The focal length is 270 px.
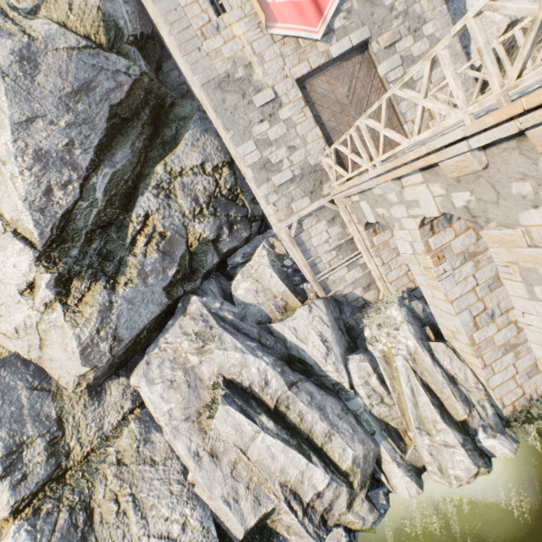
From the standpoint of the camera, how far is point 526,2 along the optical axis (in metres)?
2.74

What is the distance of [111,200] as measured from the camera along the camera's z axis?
9562mm

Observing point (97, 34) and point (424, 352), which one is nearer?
point (424, 352)

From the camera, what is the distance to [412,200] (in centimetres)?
637

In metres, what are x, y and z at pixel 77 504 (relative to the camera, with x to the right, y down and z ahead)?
(-5.94, 7.16, 8.31)

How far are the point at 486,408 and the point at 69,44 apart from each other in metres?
17.8

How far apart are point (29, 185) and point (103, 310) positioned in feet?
14.6

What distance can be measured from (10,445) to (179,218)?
9.37m

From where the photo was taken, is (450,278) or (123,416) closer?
(450,278)

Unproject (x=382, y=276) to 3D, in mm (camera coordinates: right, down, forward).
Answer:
(4321, 214, 10516)

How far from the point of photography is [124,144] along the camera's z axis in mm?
10031

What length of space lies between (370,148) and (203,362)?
812 cm

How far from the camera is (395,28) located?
9.56 meters

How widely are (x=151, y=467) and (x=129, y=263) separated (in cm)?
677

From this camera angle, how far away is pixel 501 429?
762 cm

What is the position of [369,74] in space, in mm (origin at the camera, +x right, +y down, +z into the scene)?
(3592, -7169, 9867)

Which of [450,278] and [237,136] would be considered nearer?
[450,278]

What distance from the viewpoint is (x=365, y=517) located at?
7.68 metres

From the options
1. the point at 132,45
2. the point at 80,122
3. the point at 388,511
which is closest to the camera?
the point at 388,511

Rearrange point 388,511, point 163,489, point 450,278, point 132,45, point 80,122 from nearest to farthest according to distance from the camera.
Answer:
1. point 450,278
2. point 388,511
3. point 163,489
4. point 80,122
5. point 132,45

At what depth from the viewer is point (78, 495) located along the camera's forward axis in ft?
27.7

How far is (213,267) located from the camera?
11.2m

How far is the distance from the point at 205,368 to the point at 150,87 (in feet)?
35.7
